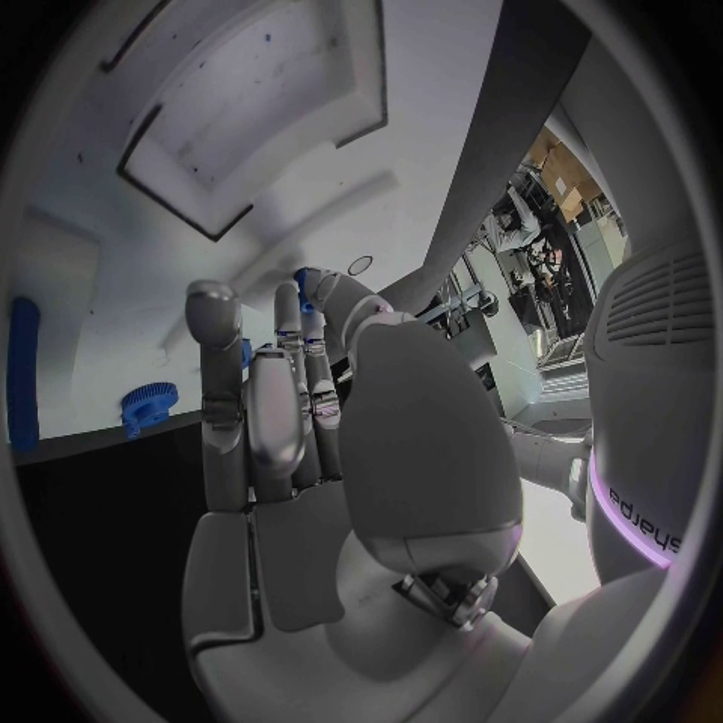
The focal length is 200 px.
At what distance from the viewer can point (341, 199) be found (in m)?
0.093

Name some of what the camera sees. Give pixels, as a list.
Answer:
- gear (148, 404)

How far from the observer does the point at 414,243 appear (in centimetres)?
18.1

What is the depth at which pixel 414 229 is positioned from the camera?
157mm

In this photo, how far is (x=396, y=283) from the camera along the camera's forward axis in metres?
0.271

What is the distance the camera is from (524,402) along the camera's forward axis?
8.776 feet

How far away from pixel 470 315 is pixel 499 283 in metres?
1.935

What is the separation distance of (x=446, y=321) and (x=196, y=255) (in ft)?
4.855

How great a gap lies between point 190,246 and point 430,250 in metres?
0.236

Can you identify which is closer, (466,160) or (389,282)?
(466,160)

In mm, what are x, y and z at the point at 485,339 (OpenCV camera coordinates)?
(941, -122, 1298)

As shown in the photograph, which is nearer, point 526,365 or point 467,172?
point 467,172

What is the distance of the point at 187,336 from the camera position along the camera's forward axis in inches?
4.33

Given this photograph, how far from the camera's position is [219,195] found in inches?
1.72

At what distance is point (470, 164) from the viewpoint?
0.110m

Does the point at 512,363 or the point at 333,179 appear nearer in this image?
the point at 333,179

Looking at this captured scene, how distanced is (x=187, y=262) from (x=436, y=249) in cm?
24.8

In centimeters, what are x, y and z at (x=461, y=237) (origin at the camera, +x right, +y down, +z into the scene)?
(13.9, -13.1, 22.9)
